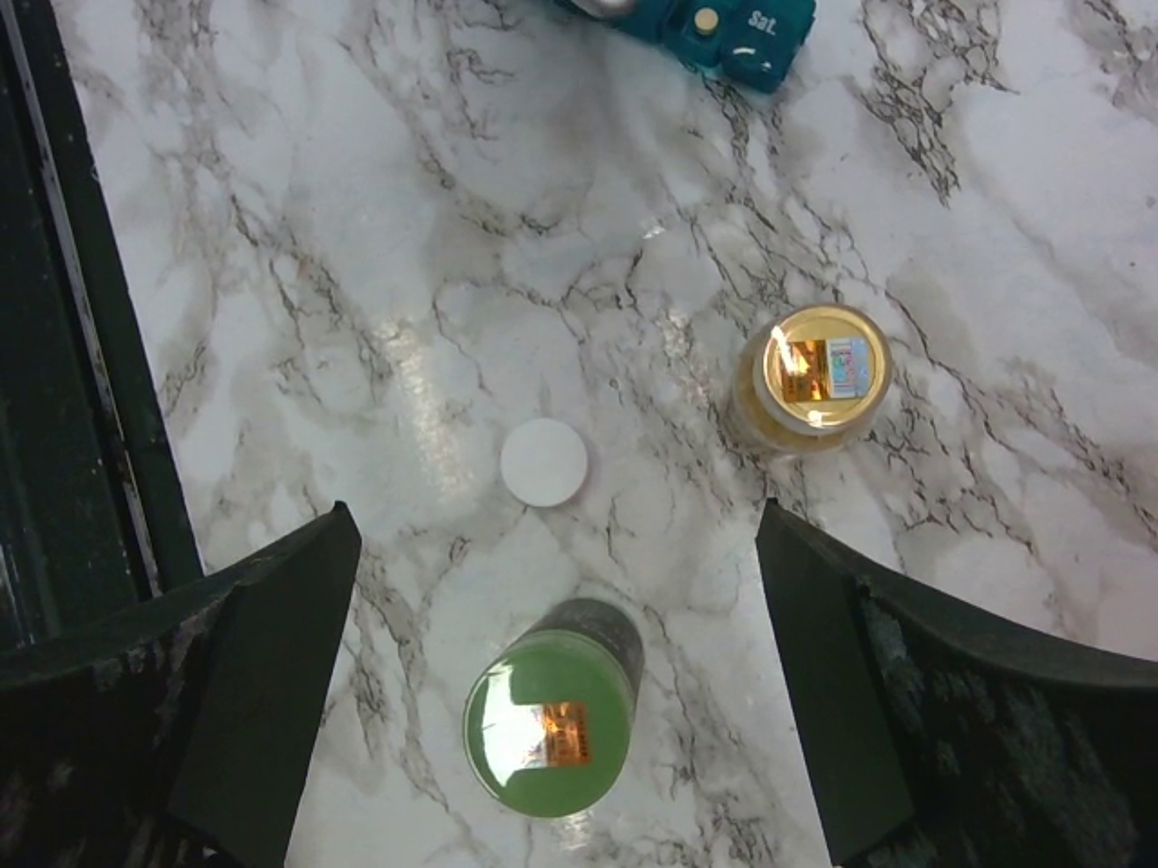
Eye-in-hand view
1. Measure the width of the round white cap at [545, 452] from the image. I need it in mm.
It's about 37 mm across.
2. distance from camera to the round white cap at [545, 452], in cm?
30.8 cm.
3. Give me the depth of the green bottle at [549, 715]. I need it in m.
I'd say 0.205 m.
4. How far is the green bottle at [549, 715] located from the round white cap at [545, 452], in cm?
Around 12.7 cm.
